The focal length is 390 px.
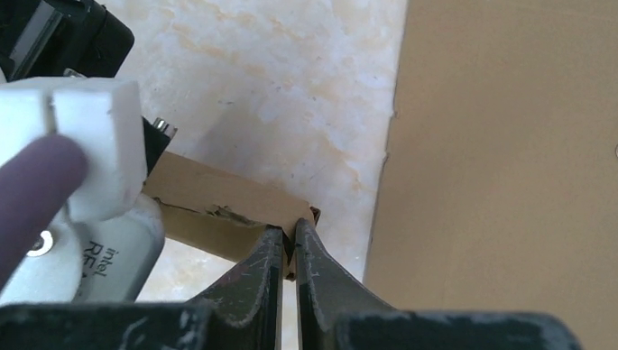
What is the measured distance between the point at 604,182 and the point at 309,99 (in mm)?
229

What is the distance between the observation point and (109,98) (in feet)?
0.230

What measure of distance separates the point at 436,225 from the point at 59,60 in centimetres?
25.4

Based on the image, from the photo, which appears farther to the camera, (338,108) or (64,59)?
(338,108)

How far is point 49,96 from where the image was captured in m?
0.067

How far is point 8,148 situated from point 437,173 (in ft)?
0.883

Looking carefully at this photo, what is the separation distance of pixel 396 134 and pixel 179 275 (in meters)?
0.192

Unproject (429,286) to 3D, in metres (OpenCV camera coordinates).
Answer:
(0.088, 0.081, 0.287)

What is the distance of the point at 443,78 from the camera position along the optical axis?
0.975 feet

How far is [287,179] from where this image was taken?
29.3 centimetres

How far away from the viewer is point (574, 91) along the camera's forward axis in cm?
29.6

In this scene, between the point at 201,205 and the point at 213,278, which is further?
the point at 213,278

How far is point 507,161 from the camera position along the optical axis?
0.293 m

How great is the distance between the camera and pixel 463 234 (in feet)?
0.950

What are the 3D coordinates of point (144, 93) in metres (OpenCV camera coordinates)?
(-0.127, -0.063, 0.297)

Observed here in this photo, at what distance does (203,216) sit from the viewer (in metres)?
0.161

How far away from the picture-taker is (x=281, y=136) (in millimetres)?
295

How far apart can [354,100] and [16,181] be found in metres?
0.256

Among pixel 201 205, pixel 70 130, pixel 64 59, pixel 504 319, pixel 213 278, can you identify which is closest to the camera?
pixel 504 319

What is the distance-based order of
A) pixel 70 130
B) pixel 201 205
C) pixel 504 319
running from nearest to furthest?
pixel 504 319, pixel 70 130, pixel 201 205

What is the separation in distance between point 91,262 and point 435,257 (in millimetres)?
241

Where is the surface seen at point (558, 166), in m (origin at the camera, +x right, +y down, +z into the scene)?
(0.186, -0.006, 0.293)
